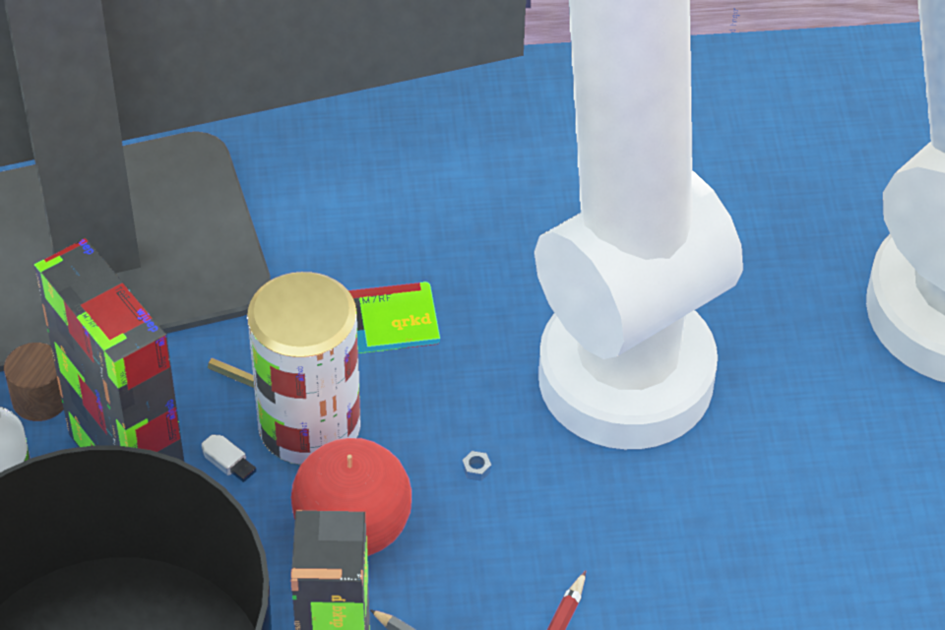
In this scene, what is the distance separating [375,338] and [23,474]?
29.3 cm

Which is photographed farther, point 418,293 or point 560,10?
point 560,10

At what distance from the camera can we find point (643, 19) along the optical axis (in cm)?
129.5

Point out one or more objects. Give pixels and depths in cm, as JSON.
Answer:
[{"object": "box", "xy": [107, 355], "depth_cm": 135.5}, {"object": "USB stick", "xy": [227, 458], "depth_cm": 150.9}]

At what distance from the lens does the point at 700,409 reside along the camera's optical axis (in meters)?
1.530

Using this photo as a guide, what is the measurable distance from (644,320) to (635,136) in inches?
5.12

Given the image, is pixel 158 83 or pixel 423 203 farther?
pixel 423 203

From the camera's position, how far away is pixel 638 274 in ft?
4.649

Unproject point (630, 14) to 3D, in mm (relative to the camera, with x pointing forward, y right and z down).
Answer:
(1292, 86, -164)

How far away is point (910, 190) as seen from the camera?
4.858ft

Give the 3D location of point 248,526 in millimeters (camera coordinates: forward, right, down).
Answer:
(1351, -128, 120)

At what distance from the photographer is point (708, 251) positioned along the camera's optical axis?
4.722ft

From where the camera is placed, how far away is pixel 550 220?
165.0 centimetres

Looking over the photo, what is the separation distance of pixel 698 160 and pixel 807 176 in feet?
0.256

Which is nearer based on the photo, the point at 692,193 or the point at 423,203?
the point at 692,193

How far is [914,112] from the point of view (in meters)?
1.720

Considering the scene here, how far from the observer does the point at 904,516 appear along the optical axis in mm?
1500

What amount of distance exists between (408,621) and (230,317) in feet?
0.865
